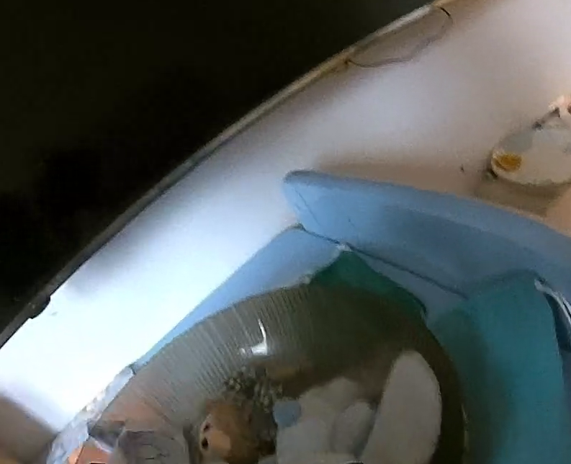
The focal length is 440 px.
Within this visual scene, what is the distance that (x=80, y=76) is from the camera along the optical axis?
1.070 feet

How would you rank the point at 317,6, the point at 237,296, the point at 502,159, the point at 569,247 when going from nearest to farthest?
the point at 569,247 → the point at 317,6 → the point at 237,296 → the point at 502,159

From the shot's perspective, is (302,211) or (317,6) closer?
(317,6)

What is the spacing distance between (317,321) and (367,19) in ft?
1.121

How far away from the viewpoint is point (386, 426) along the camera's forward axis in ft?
0.646

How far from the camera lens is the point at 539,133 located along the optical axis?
2.435 ft

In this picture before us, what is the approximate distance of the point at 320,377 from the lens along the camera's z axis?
0.268 meters

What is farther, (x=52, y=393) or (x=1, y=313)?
(x=52, y=393)

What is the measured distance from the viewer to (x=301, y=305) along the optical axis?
0.302 metres

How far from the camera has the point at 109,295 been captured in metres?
0.471

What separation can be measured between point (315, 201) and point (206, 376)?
0.219 meters

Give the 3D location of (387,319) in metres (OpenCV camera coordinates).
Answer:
(0.061, 0.049, 0.257)

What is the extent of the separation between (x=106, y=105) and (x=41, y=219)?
0.360ft

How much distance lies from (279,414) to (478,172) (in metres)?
0.627

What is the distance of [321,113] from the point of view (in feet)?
1.805

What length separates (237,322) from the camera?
320 millimetres

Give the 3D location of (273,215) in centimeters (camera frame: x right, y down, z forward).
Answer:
(-1.5, -2.1, 55.0)
